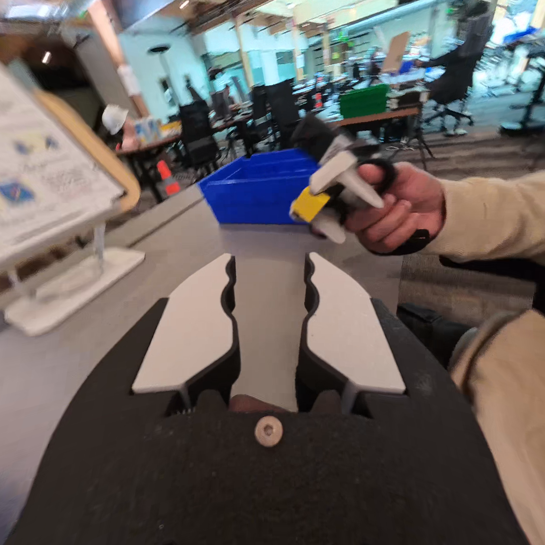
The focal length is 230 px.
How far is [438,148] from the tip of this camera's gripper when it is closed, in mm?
3629

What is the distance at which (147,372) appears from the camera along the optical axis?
2.54 inches

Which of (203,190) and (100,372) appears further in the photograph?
(203,190)

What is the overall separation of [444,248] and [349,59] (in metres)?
6.69

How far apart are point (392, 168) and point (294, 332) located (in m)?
0.20

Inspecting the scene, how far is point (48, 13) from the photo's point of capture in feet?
11.92

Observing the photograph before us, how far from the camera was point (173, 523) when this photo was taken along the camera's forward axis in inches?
1.49

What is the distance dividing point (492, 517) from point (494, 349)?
1.137 ft

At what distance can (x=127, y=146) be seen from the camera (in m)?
2.43

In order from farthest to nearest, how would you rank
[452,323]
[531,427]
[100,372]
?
[452,323] > [531,427] > [100,372]

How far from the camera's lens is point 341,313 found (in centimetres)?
8.4

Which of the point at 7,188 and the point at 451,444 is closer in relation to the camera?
the point at 451,444

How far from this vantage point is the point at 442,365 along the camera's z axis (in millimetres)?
337

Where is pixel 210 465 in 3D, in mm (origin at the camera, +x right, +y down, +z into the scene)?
(-12, 37, 44)

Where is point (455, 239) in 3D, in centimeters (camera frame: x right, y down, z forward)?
(20.4, -3.6, 25.4)

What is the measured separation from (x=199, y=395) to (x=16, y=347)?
476 millimetres

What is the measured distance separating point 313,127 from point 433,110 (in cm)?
478.3

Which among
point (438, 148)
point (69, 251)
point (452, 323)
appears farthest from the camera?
point (438, 148)

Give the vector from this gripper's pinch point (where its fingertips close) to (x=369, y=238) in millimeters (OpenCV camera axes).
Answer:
(105, -27, 100)

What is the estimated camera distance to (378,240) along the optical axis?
242 millimetres

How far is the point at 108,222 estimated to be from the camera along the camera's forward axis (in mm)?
3139

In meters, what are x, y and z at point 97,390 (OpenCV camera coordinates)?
(-0.046, 0.031, 0.060)

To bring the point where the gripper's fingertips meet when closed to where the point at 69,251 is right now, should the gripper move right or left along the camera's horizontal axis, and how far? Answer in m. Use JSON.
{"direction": "left", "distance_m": 1.366}

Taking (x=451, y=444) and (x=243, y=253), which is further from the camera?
(x=243, y=253)

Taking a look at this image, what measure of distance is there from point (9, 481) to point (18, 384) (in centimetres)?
13.1

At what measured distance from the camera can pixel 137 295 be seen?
1.297ft

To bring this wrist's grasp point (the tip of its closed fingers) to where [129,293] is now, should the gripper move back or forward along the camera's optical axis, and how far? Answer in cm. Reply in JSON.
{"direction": "forward", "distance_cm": 26.1}
